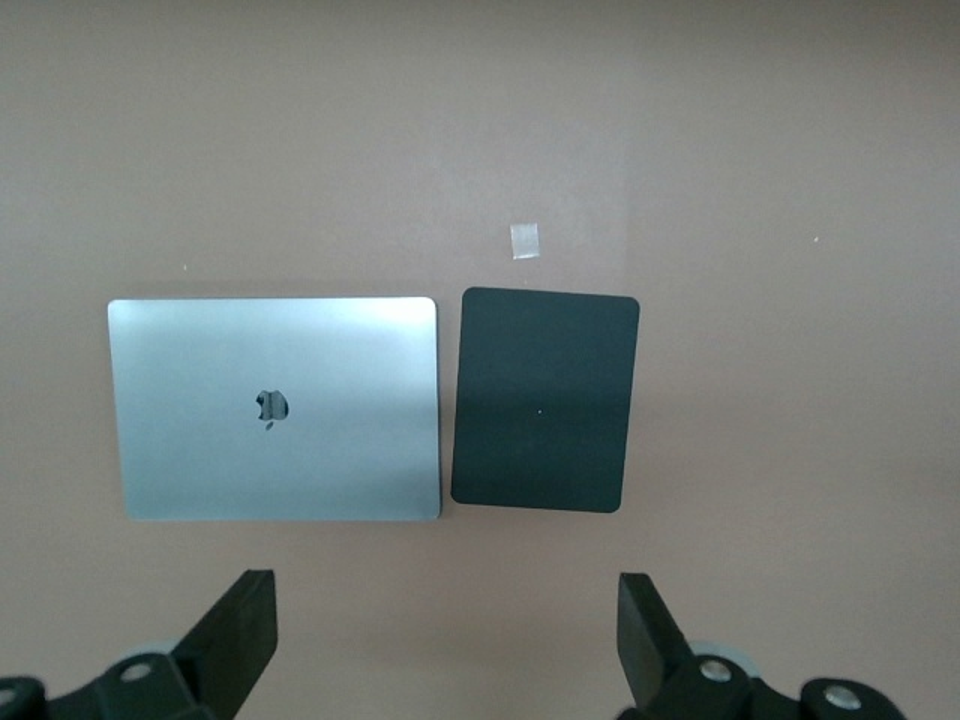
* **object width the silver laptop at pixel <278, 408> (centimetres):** 21
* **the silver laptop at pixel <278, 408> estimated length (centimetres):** 30
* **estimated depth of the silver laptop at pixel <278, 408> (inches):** 21
